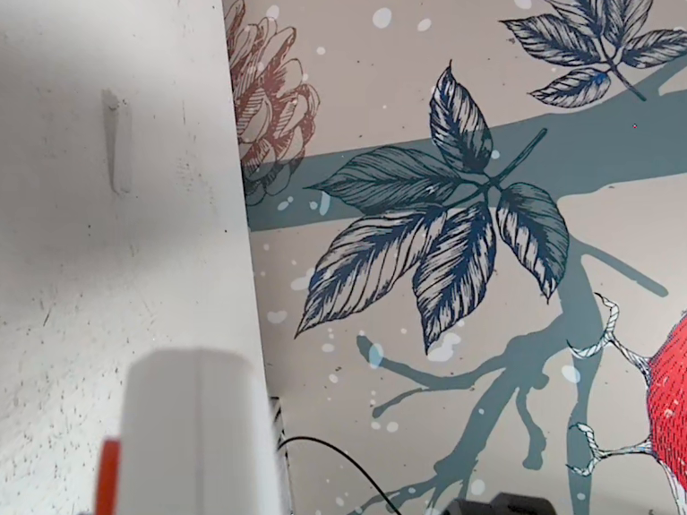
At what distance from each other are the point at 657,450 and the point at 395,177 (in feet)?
1.30

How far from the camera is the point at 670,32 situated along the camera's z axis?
776 mm

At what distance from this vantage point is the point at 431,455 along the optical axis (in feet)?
2.79

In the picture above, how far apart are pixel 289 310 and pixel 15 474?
0.60 metres

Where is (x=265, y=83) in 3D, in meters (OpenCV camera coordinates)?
(-0.108, -0.222, 0.819)

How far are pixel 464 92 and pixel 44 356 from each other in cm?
63.8

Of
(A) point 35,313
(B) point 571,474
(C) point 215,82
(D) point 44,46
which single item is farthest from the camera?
(B) point 571,474

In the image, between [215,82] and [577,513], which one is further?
[577,513]

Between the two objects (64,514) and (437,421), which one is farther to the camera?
(437,421)

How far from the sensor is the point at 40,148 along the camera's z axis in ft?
0.94

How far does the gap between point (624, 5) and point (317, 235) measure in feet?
1.37

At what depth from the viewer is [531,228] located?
0.81 meters

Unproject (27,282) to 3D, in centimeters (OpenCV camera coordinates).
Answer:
(-15.3, 1.3, 26.8)

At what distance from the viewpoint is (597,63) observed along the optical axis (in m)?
0.78

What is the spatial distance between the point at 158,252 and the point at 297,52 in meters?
0.45

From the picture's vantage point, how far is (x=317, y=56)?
0.81 meters

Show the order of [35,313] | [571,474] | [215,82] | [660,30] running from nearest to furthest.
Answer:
1. [35,313]
2. [215,82]
3. [660,30]
4. [571,474]

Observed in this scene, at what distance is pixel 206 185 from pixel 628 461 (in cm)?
56.7

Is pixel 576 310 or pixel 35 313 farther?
pixel 576 310

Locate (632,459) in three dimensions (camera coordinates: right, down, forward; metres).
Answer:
(0.302, 0.207, 0.832)

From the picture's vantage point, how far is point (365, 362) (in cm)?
84.5

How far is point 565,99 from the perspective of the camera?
790 millimetres

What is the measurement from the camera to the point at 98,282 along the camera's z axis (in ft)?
1.13
